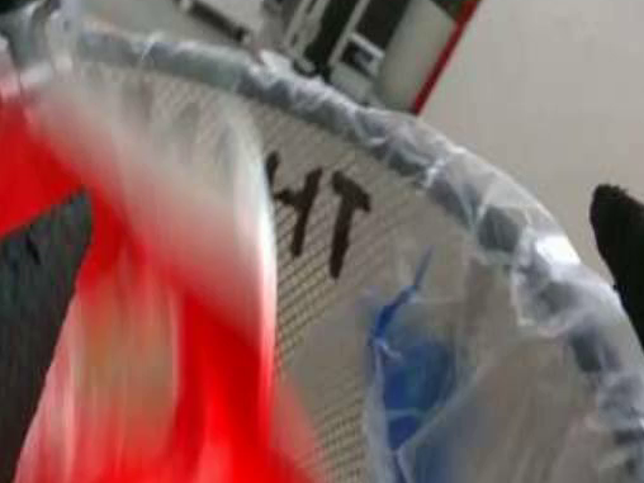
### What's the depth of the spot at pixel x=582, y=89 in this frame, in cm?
176.4 centimetres

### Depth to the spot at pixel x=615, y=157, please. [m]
1.685 metres

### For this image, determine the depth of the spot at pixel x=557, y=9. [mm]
1843 millimetres

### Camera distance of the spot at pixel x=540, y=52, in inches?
73.3 inches

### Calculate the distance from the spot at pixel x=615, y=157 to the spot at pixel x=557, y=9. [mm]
391 millimetres

